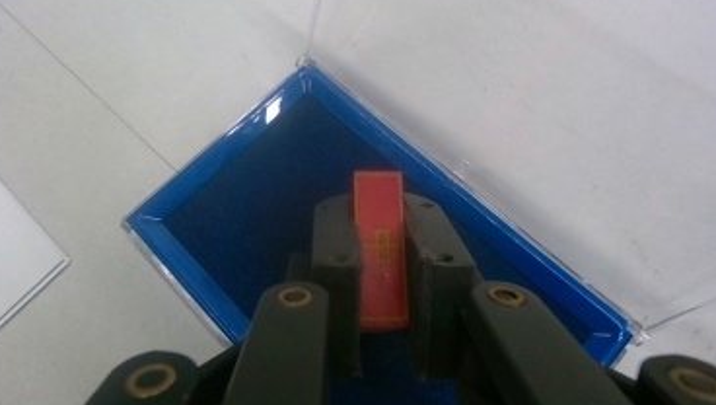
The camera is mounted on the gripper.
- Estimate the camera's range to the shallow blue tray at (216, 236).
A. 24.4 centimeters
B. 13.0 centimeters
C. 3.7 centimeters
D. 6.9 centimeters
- B.
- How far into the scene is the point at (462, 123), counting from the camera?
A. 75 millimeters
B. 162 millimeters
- B.
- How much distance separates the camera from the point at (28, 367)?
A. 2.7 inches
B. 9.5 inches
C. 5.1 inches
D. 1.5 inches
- C.
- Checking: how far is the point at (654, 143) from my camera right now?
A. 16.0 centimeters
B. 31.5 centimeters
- A.
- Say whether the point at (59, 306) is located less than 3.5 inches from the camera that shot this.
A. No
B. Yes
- A.
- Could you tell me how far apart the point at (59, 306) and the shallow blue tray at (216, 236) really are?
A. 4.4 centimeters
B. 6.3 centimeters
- B.
